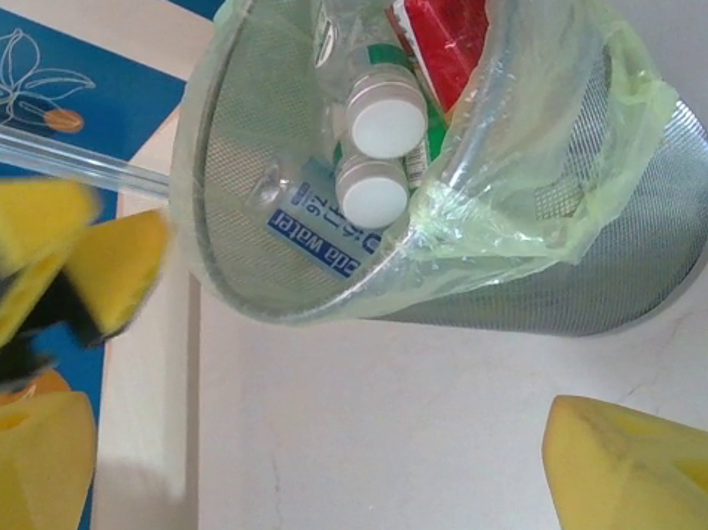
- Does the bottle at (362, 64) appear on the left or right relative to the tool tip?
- Right
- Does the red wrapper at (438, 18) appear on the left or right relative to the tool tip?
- Right
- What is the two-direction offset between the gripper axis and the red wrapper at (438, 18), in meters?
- Right 0.051 metres / up 0.034 metres
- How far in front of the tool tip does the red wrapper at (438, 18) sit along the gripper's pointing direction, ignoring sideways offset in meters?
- 0.191 metres
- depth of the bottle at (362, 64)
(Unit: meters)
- 0.307 metres
